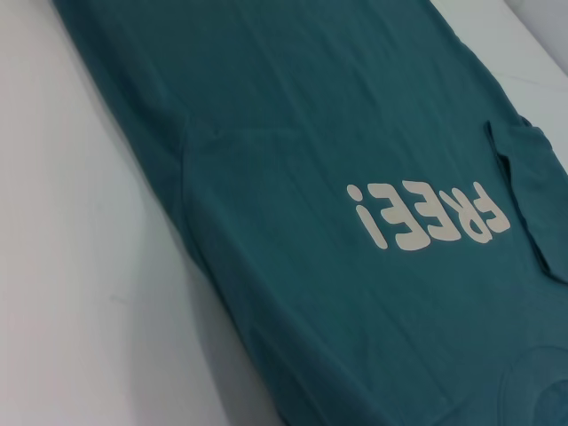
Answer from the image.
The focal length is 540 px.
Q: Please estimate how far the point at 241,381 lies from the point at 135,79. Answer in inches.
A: Roughly 7.1 in.
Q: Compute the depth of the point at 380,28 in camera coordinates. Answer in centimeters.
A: The point at 380,28 sits about 56.4 cm away.
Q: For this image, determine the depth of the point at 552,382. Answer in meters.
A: Its depth is about 0.349 m.
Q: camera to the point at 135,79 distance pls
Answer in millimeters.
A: Maybe 313 mm.
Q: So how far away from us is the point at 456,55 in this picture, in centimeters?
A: I'd estimate 63.3 cm.
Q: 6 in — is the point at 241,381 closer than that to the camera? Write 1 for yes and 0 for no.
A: 0
